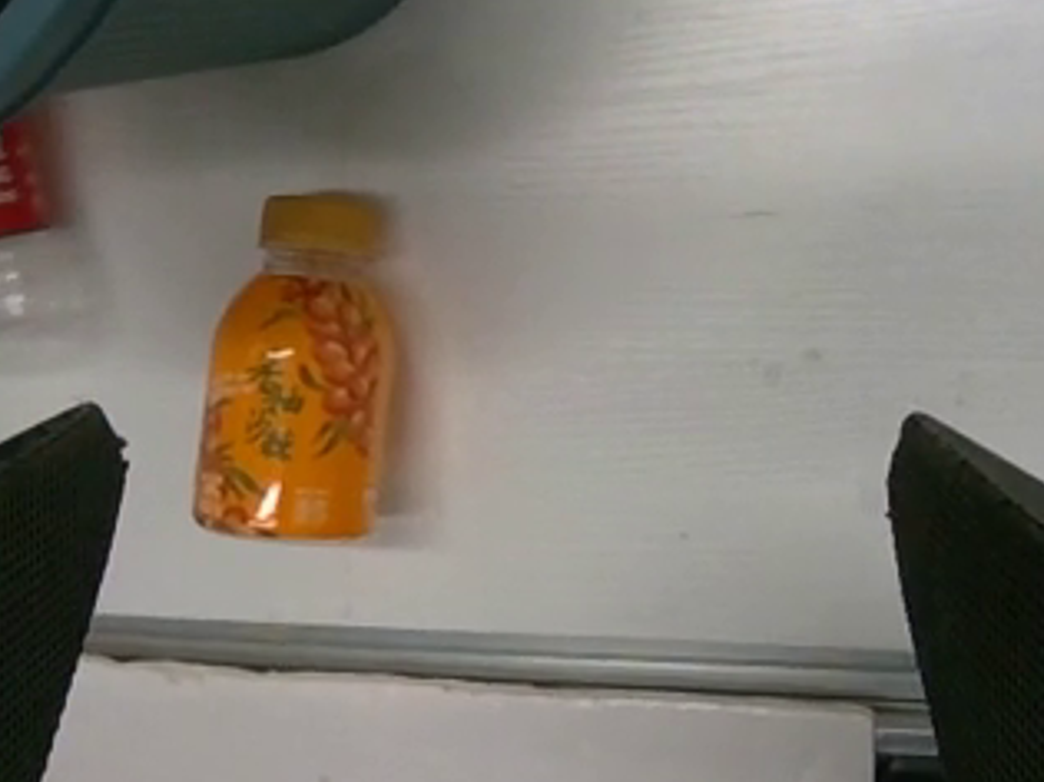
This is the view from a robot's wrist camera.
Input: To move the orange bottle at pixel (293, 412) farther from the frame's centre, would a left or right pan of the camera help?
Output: right
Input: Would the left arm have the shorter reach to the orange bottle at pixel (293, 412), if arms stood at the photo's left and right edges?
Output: yes
